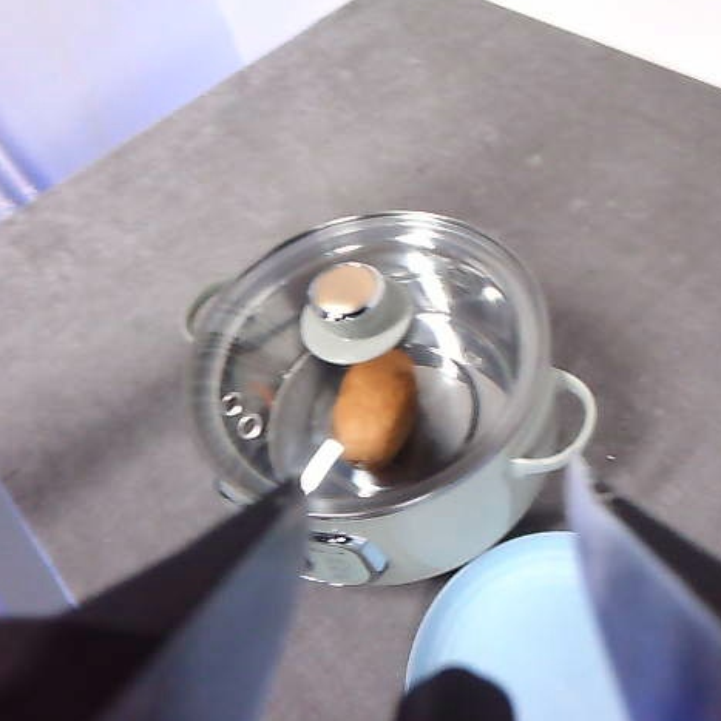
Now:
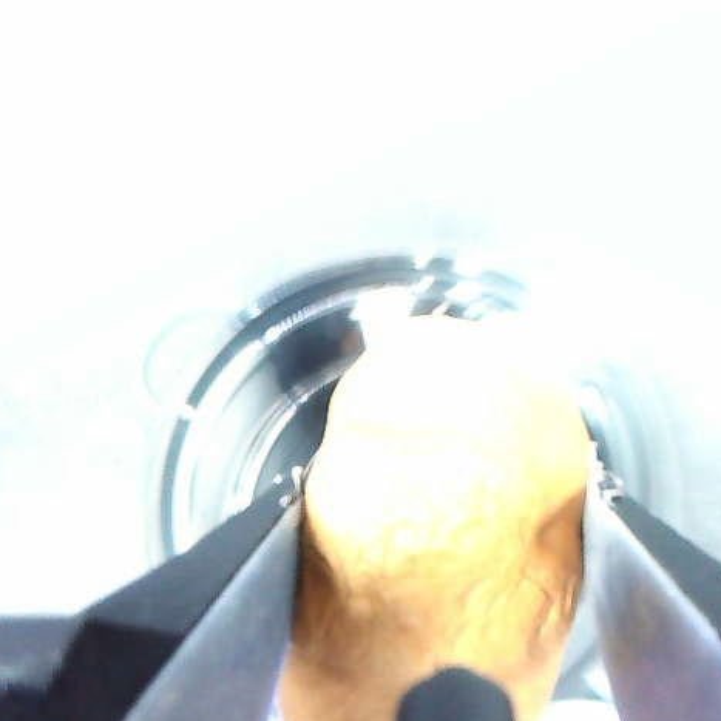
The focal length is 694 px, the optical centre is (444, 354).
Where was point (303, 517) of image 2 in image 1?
moved
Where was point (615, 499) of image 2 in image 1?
on the gripper
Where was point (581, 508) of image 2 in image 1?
moved
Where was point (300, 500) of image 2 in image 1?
moved
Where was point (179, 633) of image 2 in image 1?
on the gripper
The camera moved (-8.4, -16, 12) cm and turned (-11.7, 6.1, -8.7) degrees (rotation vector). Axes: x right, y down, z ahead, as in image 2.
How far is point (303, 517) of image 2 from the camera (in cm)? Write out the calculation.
Match in image 1: it moved, so can't triangulate
Estimated depth: about 12.2 cm
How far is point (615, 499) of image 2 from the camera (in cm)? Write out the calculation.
Match in image 1: it moves with the camera, so can't triangulate
Estimated depth: about 12.1 cm
